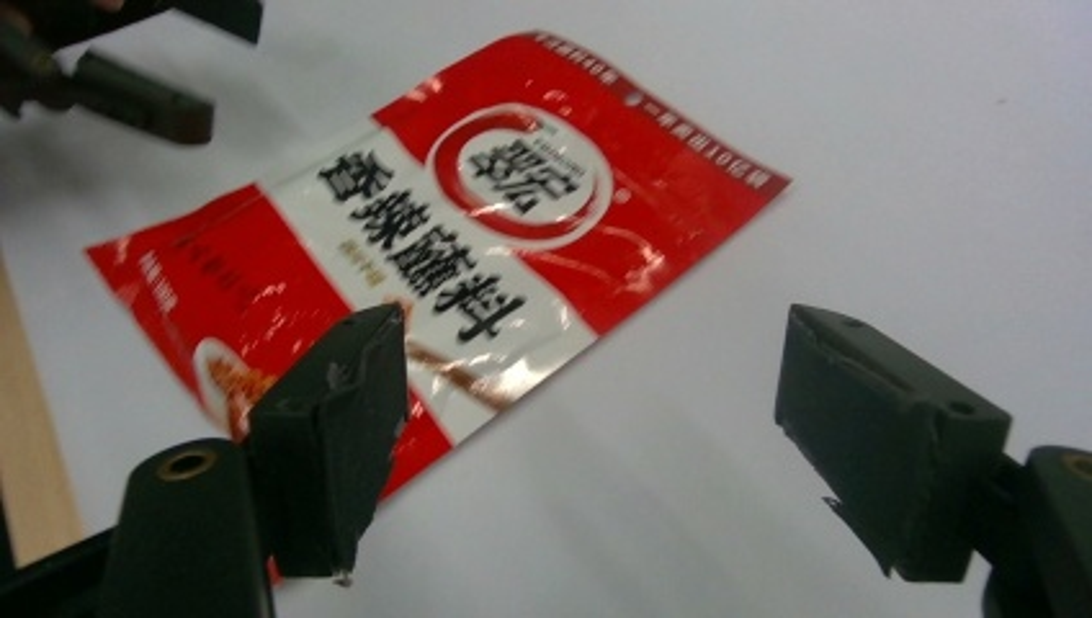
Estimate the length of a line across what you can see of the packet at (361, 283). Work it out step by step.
Physical span ≈ 21.6 cm
Opposite edges: (200, 399), (638, 86)
Span in pixels = √((638 − 200)² + (399 − 86)²) = 538 px
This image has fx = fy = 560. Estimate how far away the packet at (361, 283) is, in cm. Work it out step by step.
Distance = focal length × physical span / span in pixels = 560 × 21.6 / 538 = 22.5 cm
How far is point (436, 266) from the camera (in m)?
0.205
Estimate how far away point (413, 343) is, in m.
0.183
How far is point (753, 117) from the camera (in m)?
0.244
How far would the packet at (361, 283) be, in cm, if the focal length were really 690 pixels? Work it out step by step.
Distance = focal length × physical span / span in pixels = 690 × 21.6 / 538 = 27.7 cm
